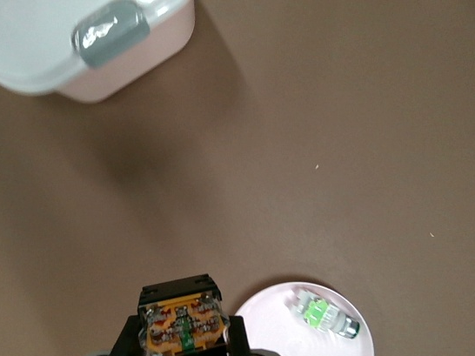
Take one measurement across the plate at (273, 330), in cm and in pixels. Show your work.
True size ≈ 17.3 cm
Edge pixels: (236, 313), (373, 343)
Size in the image = √((373 − 236)² + (343 − 313)²) = 140 px
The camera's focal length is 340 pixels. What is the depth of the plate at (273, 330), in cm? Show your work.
Depth = focal length × true size ÷ size in the image = 340 × 17.3 ÷ 140 = 42.0 cm
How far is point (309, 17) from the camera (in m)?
0.426
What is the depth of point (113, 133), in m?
0.448
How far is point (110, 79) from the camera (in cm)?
39.0
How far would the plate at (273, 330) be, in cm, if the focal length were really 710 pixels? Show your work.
Depth = focal length × true size ÷ size in the image = 710 × 17.3 ÷ 140 = 87.7 cm
